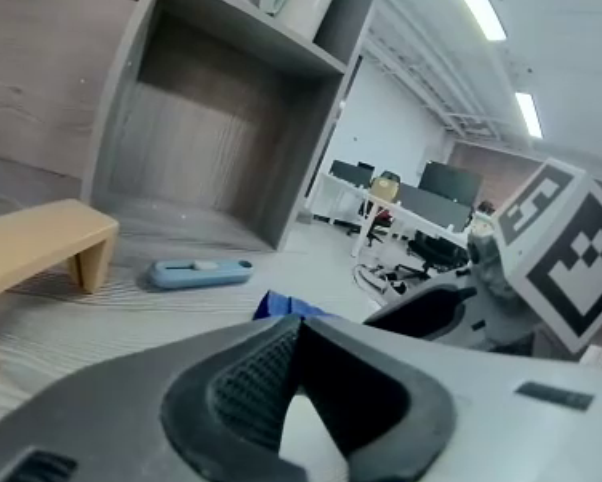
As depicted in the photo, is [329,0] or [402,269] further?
[402,269]

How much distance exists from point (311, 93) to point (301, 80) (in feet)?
0.159

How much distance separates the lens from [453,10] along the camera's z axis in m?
1.488

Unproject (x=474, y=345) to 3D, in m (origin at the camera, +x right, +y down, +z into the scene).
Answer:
(0.093, 0.060, 0.114)

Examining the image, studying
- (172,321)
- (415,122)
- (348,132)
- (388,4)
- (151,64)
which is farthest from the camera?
(415,122)

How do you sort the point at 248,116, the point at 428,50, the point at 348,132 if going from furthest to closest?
the point at 348,132
the point at 428,50
the point at 248,116

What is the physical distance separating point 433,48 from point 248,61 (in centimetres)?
323.8

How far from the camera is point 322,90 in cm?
30.4

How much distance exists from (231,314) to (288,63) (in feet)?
1.100

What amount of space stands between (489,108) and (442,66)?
4.300 feet

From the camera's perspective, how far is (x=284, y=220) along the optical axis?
352 millimetres

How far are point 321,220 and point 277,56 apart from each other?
3.616 meters

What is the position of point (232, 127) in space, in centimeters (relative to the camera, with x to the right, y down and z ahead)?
(-11.2, -18.4, 35.6)

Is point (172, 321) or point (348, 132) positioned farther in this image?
point (348, 132)

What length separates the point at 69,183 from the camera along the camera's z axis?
0.253 meters

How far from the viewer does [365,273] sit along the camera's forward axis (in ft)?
7.733

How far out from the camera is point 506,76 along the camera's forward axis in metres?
1.926

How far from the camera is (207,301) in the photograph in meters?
0.201

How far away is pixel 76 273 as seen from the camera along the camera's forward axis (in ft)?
0.453

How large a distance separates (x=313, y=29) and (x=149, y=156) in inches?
12.32

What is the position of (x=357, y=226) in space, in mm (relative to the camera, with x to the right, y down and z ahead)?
(1009, -243, 4236)

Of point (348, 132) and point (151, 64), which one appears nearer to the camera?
point (151, 64)

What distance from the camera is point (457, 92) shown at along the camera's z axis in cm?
283.7
